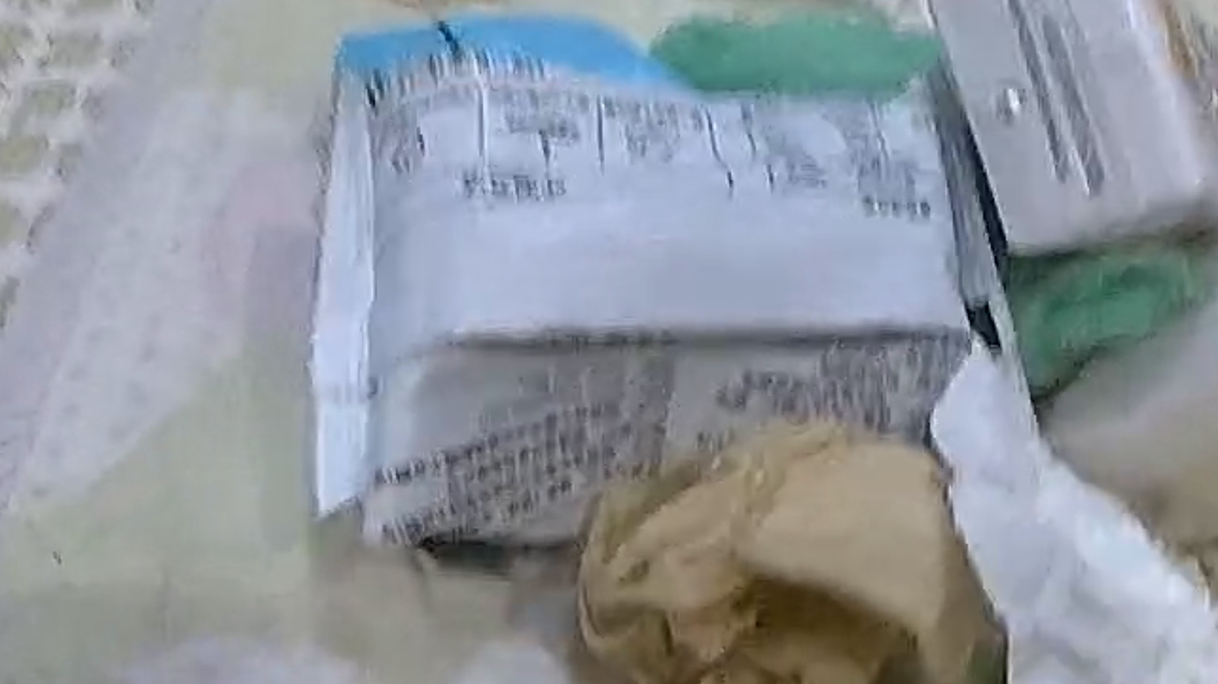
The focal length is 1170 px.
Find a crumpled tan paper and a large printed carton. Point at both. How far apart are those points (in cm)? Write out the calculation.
Crumpled tan paper: at (764, 601), depth ≈ 15.5 cm
Large printed carton: at (631, 241), depth ≈ 17.0 cm
Gap in the image plane ≈ 5.3 cm
Depth gap = 17.0 − 15.5 = 1.5 cm
Straight-line distance = √(gap in the image plane² + depth gap²) = √(5.3² + 1.5²) = 5.5 cm
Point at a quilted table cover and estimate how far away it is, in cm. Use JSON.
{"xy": [44, 393], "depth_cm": 22.2}
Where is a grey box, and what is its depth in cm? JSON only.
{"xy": [1086, 90], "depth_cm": 16.5}
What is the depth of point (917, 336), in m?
0.179
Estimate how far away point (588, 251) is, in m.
0.169
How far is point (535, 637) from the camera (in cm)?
19.6
